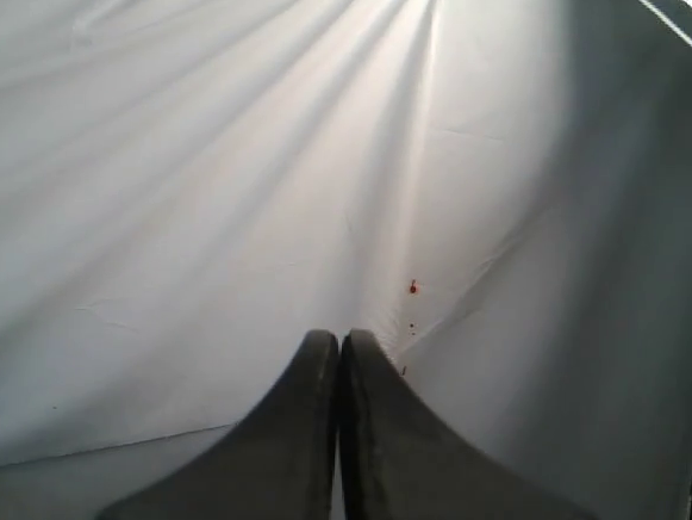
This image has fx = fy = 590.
Input: Quick one: depth of the spot at pixel (x=266, y=240) (m)? Reply in plain English.
Output: Roughly 0.966 m from the viewpoint.
Input: Estimate how far from the lens the spot at pixel (x=517, y=249) is. [m] Reply in plain English.
Output: Close to 0.966 m.
Input: For this image, determine the depth of the spot at pixel (x=311, y=96). [m] Reply in plain English.
Output: It's about 0.954 m away.
Input: Tell me how far it is between the spot at pixel (x=114, y=111) and the spot at pixel (x=266, y=240). [m] Reply in plain English.
Output: That's roughly 0.335 m.
Input: Depth reading at the spot at pixel (x=474, y=311) (m)? Reply in plain English.
Output: The camera is 0.968 m from the spot at pixel (x=474, y=311).
Input: distance camera the spot at pixel (x=114, y=111)
[m] Reply in plain English.
Output: About 0.973 m.
